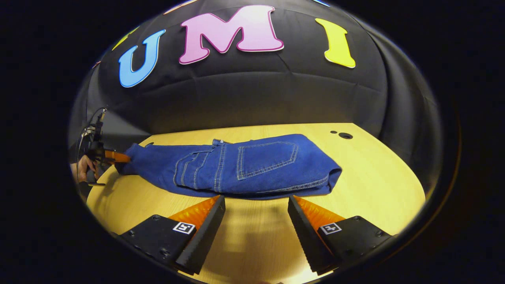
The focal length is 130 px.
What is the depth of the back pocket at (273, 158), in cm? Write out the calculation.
Actual size: about 12.4 cm
Edges: (237, 163), (296, 156)
Size in pixels = sqrt((296 - 237)^2 + (163 - 156)^2) = 59 px
Distance = focal length * actual size / size in pixels = 130 * 12.4 / 59 = 27.3 cm
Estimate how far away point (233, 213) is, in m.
0.178
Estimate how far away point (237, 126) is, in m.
0.512
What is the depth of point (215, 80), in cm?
37.0
